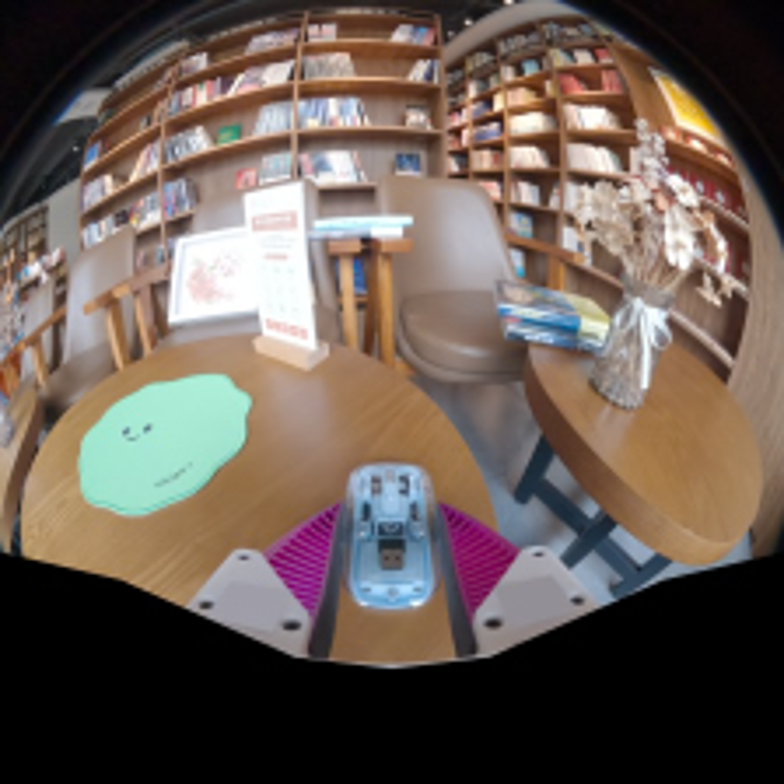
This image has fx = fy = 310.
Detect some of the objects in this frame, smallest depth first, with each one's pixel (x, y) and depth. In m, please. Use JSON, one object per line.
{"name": "green mouse pad", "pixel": [152, 449], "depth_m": 0.234}
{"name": "glass vase", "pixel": [638, 330], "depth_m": 0.254}
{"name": "white sign with stand", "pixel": [274, 218], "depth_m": 0.286}
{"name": "stack of books", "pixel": [523, 309], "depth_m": 0.435}
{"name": "stack of books", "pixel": [376, 225], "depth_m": 0.603}
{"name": "brown leather chair", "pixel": [222, 211], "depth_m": 0.765}
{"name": "white framed picture", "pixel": [215, 274], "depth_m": 0.766}
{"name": "brown leather chair", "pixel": [442, 292], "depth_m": 0.951}
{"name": "stack of books", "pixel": [337, 166], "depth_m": 1.386}
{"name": "book", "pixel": [243, 180], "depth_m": 1.433}
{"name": "book", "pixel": [404, 162], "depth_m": 1.530}

